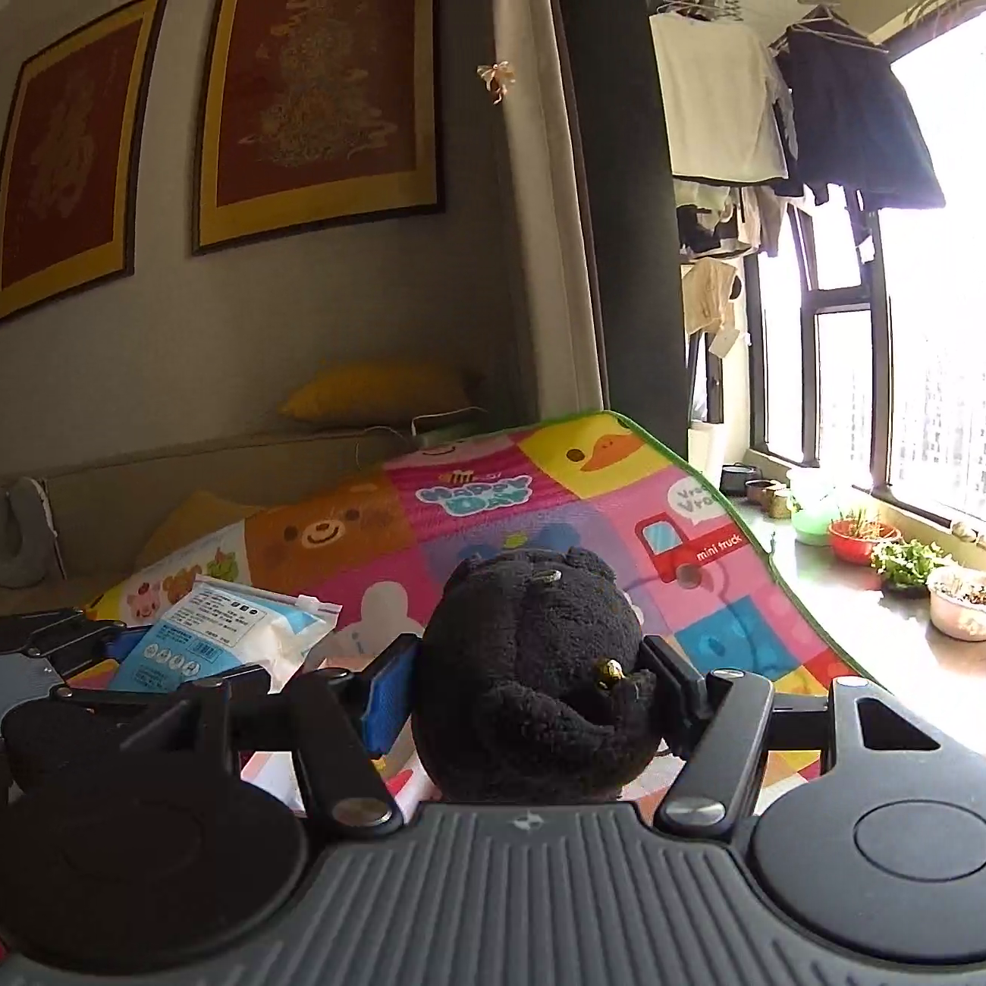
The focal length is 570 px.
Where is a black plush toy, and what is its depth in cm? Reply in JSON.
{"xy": [534, 707], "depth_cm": 10.0}
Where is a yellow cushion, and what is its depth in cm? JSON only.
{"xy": [357, 395], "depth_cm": 111.2}
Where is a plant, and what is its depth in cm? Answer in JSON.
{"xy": [905, 563], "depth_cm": 174.9}
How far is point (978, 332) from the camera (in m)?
1.593
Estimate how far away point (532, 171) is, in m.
0.714
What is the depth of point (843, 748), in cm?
6.5
